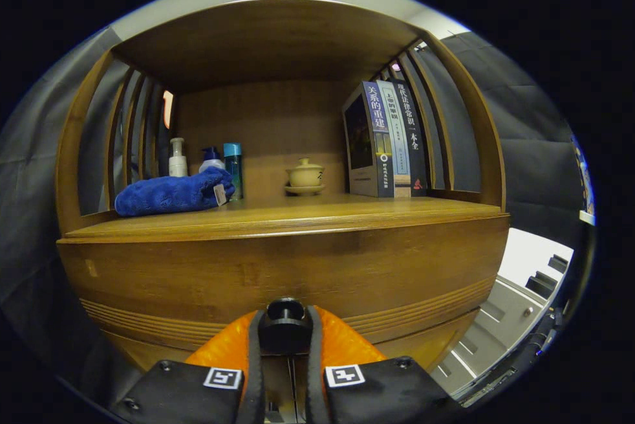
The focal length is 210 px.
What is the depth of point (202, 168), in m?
0.490
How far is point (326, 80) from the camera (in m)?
0.465
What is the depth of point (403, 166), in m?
0.331
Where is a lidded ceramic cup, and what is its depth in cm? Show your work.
Location: (304, 177)
Opposite edges: (288, 177), (322, 176)
Apparent size = √((322 - 288)² + (177 - 176)²) = 34 px
Physical size ≈ 7.8 cm
Distance from the camera = focal length × physical size / apparent size = 210 × 7.8 / 34 = 48.2 cm
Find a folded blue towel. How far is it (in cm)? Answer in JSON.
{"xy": [171, 193], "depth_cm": 29.1}
